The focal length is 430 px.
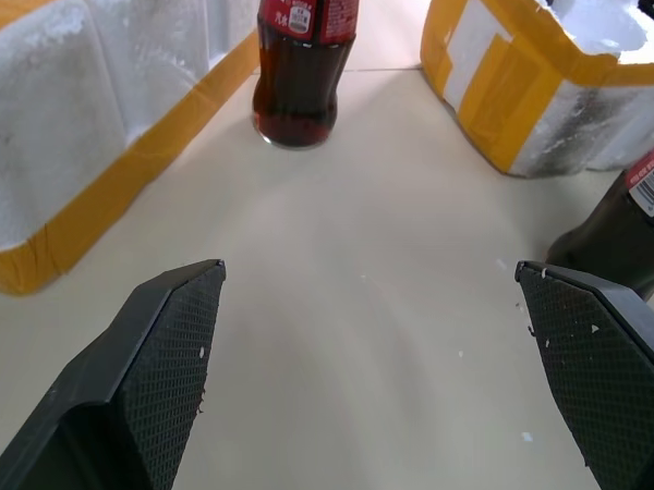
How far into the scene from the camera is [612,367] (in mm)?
69

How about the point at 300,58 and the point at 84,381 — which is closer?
the point at 84,381

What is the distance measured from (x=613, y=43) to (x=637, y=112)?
0.053 m

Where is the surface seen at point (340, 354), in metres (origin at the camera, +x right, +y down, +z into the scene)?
(0.006, 0.051, 0.199)

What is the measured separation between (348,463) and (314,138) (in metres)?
0.192

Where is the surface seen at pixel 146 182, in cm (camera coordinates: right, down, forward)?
(-10.0, -3.5, 23.9)

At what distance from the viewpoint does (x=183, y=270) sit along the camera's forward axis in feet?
0.302

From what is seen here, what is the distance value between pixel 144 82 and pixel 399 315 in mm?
171

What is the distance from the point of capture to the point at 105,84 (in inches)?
7.38

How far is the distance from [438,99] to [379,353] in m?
0.230

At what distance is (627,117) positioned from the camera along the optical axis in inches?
10.70

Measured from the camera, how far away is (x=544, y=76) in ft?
0.788

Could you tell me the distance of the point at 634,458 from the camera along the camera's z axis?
6.3 cm

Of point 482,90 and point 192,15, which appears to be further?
point 482,90

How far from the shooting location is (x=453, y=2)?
29.9 cm

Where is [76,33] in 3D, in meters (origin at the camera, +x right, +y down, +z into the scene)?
(-0.096, -0.081, 0.164)

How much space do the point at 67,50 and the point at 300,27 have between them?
0.109 m

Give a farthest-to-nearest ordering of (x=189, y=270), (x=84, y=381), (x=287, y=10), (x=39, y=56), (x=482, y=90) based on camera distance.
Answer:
(x=482, y=90) > (x=287, y=10) > (x=39, y=56) > (x=189, y=270) > (x=84, y=381)

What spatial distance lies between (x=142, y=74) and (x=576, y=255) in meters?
0.245

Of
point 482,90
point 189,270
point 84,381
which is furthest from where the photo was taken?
point 482,90

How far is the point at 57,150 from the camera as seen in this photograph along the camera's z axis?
0.583ft

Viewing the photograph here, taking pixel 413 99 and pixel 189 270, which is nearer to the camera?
pixel 189 270

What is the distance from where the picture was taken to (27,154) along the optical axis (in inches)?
6.56
